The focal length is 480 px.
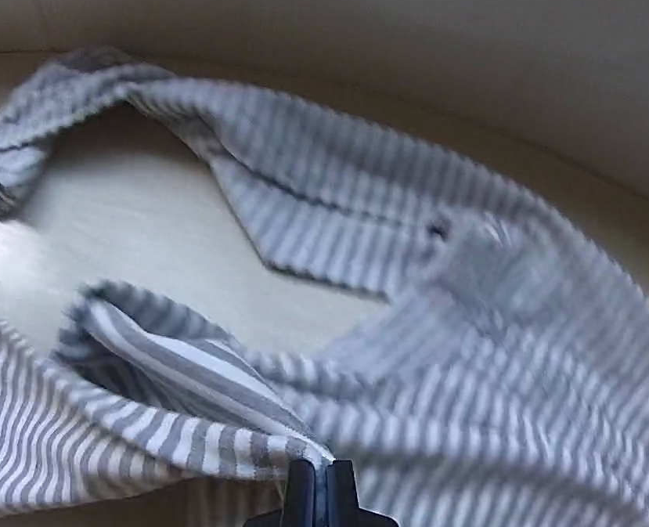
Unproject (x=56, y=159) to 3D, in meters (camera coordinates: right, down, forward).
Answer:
(-0.194, -0.085, 0.312)

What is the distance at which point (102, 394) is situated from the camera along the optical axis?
0.160 m

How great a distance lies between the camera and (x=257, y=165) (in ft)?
0.930

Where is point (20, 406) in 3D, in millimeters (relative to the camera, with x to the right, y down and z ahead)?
(-146, 62, 190)

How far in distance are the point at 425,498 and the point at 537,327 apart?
0.400 feet

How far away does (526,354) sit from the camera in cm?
24.3

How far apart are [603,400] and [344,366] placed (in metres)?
0.149

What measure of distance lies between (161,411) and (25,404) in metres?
0.094

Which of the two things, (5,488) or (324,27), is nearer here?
(5,488)

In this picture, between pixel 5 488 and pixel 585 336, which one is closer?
pixel 5 488

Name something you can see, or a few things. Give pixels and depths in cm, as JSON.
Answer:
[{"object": "striped pants", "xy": [519, 390], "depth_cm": 22.8}]

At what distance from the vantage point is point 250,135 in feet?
0.927

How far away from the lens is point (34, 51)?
0.370 meters

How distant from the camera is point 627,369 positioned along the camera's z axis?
23.7 centimetres

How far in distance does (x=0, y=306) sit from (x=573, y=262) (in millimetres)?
346

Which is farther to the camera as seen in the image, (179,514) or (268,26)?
(268,26)

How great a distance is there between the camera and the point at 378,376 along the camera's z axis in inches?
8.72

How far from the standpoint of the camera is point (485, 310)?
253 mm
